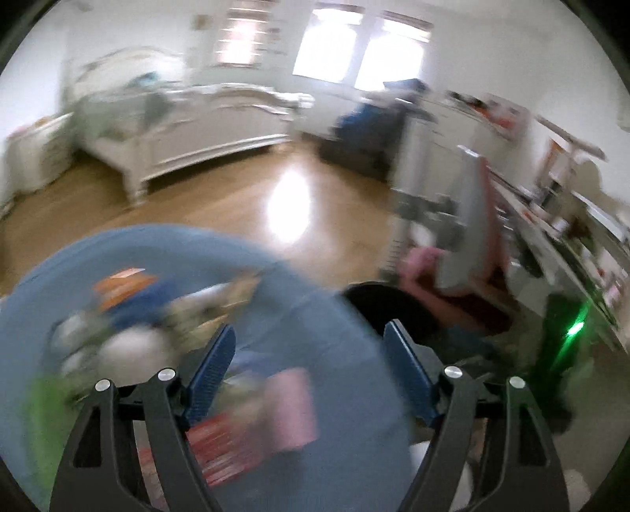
Work out how far the white bed at (196, 130) is from the camera's viewpoint. Tell me briefly. -> That's 53.9 inches.
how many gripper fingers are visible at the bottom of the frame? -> There are two gripper fingers.
For this image, determine the depth of the pink-and-grey chair at (468, 236). Tell me briefly. -> The camera is 20.2 inches from the pink-and-grey chair at (468, 236).
Estimate, in the real 3D scene, the distance from the pink packet at (291, 410) to the white bed at (196, 130). Tell me briefly. -> ~69.3 inches
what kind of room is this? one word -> Bedroom
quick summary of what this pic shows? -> A blurry wide-angle view of a bedroom with a white bed, a chair by a cluttered desk, and a pile of mixed items on a round blue surface in front of a black gripper.
Give me the depth of the pink packet at (291, 410). Tell me briefly. -> The depth is 7.2 inches.
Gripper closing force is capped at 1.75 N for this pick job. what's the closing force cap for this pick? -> 1.75 N
